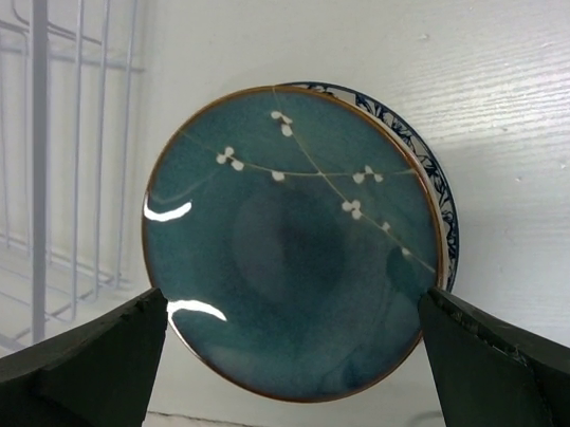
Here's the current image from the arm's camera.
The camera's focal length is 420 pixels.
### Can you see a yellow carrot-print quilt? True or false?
false

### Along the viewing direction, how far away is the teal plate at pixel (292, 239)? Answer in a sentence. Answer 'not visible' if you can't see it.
The z-distance from the camera to the teal plate at pixel (292, 239) is 28.4 cm.

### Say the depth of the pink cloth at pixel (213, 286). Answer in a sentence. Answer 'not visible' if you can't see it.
not visible

